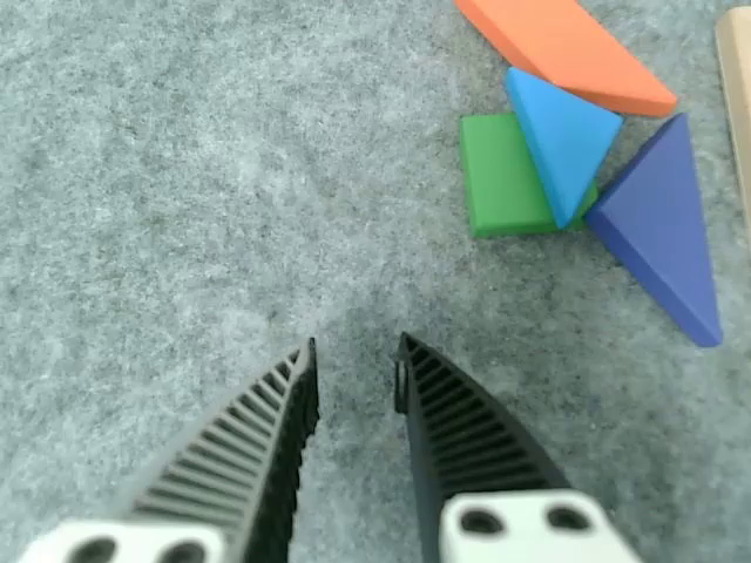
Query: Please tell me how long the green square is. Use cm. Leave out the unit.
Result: 3.3
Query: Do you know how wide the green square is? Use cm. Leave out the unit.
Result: 1.9
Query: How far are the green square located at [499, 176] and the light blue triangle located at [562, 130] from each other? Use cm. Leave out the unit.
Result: 1.9
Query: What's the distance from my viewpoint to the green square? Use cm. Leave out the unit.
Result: 14.3
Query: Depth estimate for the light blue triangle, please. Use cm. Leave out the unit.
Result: 13.7
